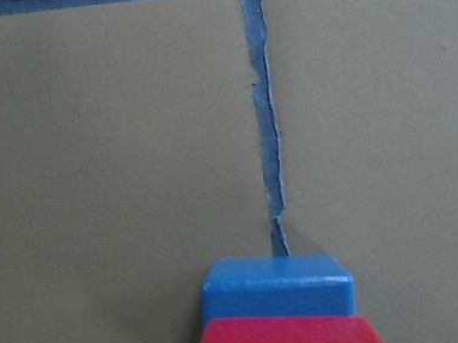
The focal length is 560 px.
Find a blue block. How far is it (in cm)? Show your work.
Position in the image: (281, 286)
Edge pixels: (202, 294), (353, 283)
Apparent span = sqrt((353 - 202)**2 + (294 - 283)**2) = 151 px
True span ~ 5.0 cm
Depth = focal length * true span / apparent span = 560 * 5.0 / 151 = 18.5 cm
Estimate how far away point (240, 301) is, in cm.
18.1
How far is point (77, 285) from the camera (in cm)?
23.0
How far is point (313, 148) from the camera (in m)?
0.237
